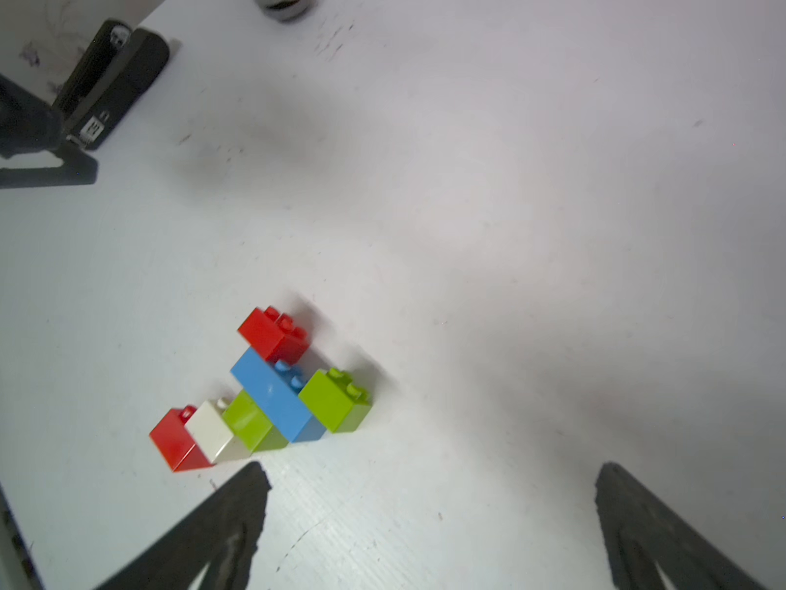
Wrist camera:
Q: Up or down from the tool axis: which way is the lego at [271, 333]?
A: Down.
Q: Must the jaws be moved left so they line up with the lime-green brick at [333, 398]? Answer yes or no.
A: Yes.
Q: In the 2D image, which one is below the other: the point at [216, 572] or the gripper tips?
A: The point at [216, 572].
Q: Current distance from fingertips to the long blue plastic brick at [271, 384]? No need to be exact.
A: Roughly 5 inches.
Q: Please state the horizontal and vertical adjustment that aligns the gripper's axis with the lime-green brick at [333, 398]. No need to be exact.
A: 2 inches left, then 2 inches down.
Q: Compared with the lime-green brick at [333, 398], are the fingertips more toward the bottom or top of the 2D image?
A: Bottom.
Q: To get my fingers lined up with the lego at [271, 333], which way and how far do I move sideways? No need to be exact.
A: 4 inches left.
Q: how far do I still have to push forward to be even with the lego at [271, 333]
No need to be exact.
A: Roughly 5 inches.
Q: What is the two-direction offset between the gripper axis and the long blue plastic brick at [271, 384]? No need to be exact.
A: 4 inches left, then 2 inches down.
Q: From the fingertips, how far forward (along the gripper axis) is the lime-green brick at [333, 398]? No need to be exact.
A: Roughly 3 inches.
